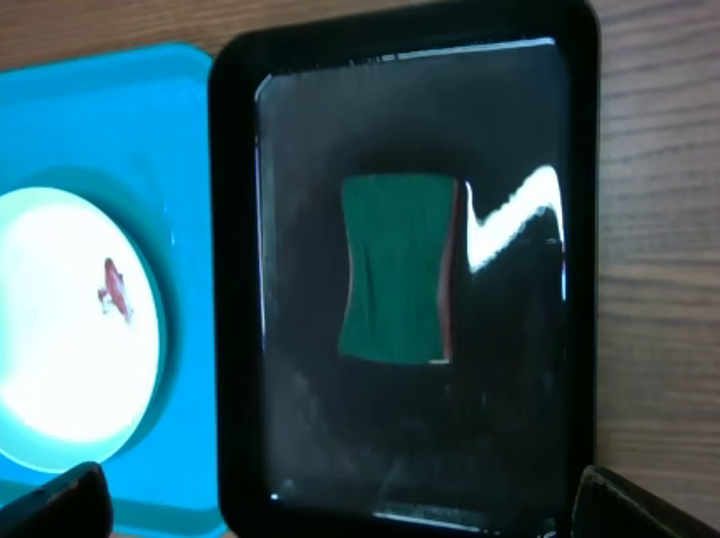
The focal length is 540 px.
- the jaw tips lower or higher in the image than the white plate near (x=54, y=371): Lower
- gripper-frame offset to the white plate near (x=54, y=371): 7.8 inches to the left; 5.1 inches down; 9.6 inches forward
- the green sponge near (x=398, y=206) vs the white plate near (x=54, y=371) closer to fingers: The green sponge
